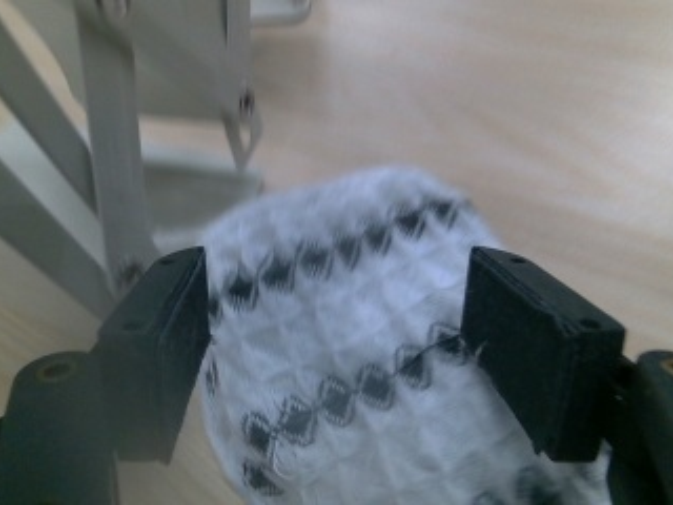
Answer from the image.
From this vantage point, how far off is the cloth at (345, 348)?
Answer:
12.3 centimeters
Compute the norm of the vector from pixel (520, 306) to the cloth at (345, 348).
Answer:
5.2 centimeters
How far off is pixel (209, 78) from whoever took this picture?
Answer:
11.8 centimeters
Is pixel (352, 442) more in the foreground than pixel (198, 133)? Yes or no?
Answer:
yes
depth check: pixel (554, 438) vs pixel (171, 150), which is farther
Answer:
pixel (171, 150)
